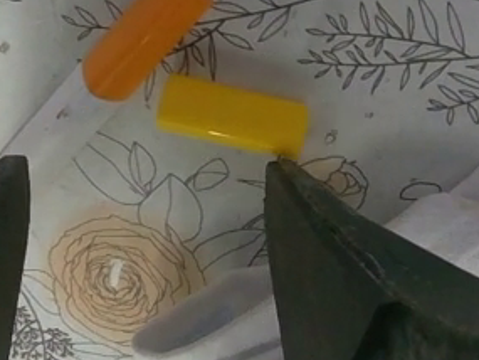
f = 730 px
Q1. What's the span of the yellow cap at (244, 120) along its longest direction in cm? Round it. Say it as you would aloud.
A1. three centimetres

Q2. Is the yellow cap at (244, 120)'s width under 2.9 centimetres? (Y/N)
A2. Y

